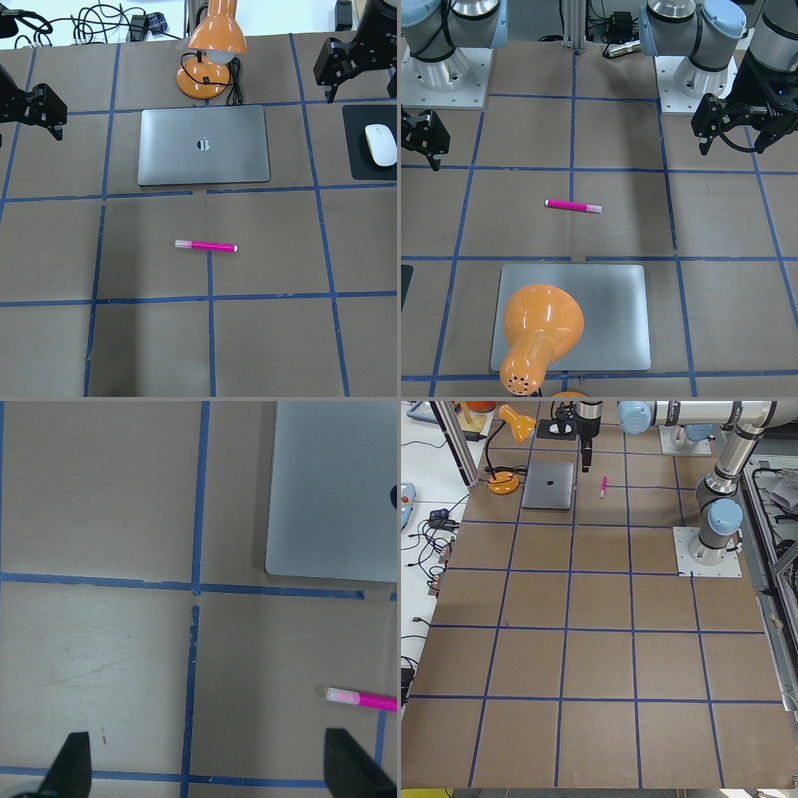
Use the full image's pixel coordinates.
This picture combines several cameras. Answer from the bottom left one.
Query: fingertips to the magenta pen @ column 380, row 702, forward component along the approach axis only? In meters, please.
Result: about 0.293 meters
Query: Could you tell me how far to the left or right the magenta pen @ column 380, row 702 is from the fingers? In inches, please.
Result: 9.3 inches to the right
